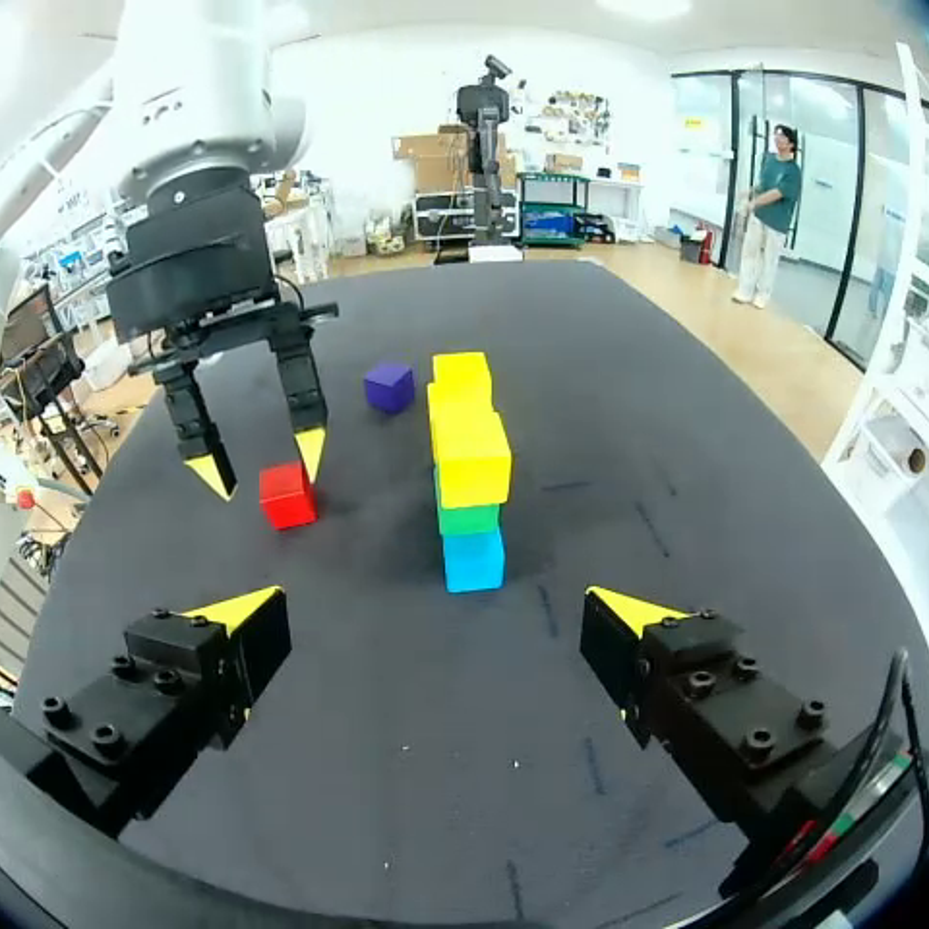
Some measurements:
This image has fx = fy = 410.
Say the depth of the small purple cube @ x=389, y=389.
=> 0.327 m.
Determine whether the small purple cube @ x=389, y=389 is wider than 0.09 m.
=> No.
